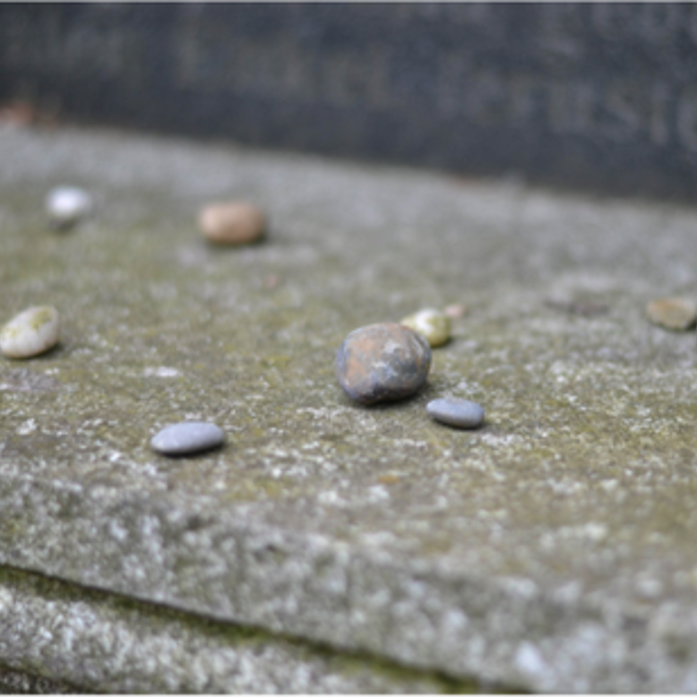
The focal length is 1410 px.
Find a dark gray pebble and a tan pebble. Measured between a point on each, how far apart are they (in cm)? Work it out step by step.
Dark gray pebble: pixel (383, 363), depth ≈ 47.8 cm
Tan pebble: pixel (231, 222), depth ≈ 66.9 cm
Offset across the image ≈ 9.6 cm
Depth offset = 66.9 − 47.8 = 19.1 cm
Total distance = √(offset across the image² + depth offset²) = √(9.6² + 19.1²) = 21.4 cm
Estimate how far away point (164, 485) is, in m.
0.434
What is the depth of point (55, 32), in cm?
87.1
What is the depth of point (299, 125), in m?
0.828
